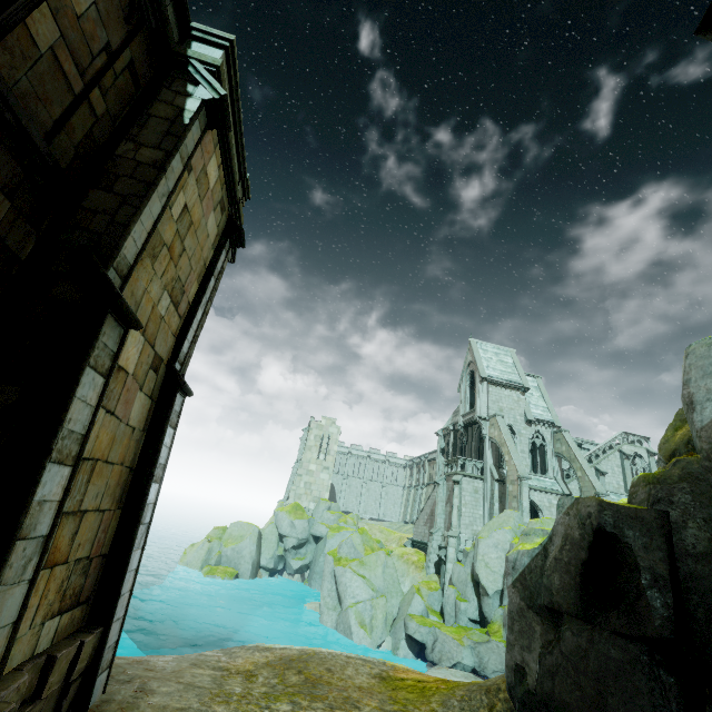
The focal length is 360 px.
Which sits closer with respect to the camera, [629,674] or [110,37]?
[110,37]

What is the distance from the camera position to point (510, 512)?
26469 mm

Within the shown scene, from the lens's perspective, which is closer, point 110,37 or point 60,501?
point 60,501

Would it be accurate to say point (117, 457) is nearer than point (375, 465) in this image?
Yes

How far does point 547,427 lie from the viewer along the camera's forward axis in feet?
118

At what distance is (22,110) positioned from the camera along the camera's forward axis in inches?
171

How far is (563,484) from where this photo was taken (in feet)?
108

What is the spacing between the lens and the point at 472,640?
21062 millimetres

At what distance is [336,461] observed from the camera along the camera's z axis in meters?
66.0

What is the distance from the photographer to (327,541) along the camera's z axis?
4344 cm

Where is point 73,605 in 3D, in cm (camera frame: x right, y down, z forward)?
(-460, 407, 580)

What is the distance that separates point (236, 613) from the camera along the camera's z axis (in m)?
34.2

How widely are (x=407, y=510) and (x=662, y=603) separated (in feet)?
193

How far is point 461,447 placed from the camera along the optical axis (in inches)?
1574

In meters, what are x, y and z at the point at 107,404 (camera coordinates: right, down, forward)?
(-4.10, 0.80, 5.86)

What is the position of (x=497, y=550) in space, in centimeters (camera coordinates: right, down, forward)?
(986, 1350, 2475)

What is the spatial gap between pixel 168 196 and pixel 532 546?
1167 cm

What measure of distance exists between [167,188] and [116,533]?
651cm

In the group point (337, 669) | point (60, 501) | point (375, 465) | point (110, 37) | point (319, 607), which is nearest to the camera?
point (60, 501)

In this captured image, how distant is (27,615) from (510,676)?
32.5ft

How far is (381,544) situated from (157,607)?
914 inches

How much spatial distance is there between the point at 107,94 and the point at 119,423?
18.3 feet

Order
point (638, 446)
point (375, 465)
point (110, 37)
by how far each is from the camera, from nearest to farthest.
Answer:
point (110, 37) < point (638, 446) < point (375, 465)
